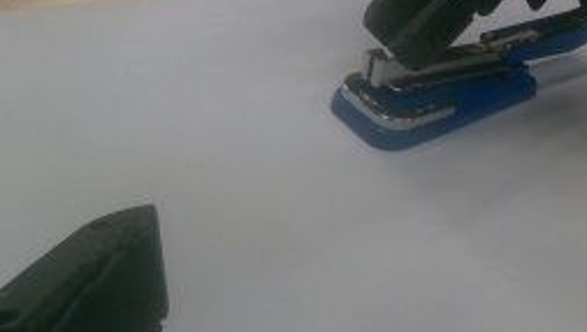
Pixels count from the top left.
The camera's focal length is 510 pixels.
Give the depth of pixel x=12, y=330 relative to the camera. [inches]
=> 2.4in
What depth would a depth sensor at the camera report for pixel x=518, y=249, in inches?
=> 8.3in
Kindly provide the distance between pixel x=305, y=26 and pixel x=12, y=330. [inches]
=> 13.3in
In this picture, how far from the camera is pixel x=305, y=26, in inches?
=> 14.7in
